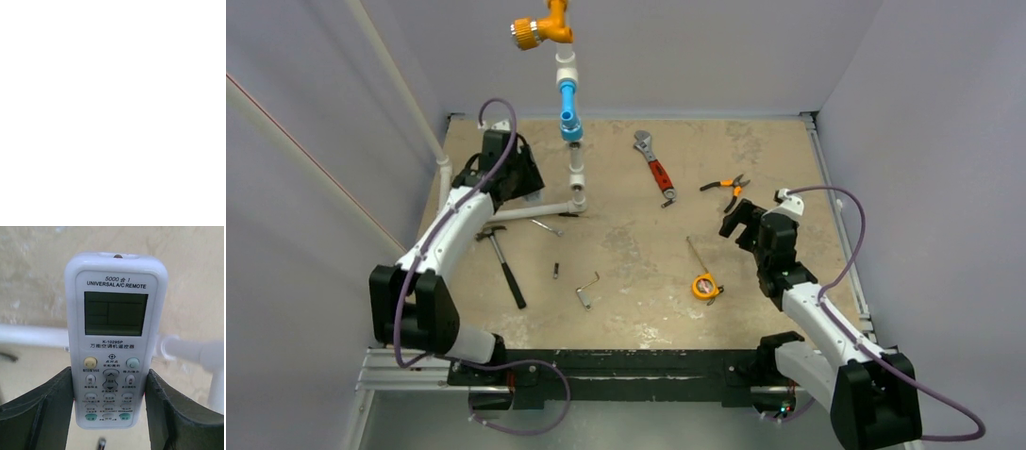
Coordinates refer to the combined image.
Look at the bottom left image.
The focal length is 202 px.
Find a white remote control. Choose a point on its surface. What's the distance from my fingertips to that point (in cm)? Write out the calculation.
Where the fingertips would meet: at (110, 372), depth ~ 14.8 cm
White remote control: at (116, 328), depth ~ 10.6 cm
Forward = object depth - fingertip depth = 10.6 - 14.8 = -4.2 cm
Right of the fingertips ~ 0.5 cm
Down from the fingertips ~ -3.0 cm
Straight-line distance = sqrt(forward**2 + right**2 + down**2) = sqrt((-4.2)**2 + 0.5**2 + (-3.0)**2) = 5.2 cm
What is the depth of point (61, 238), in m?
0.271
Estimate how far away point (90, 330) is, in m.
0.106
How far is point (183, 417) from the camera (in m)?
0.066
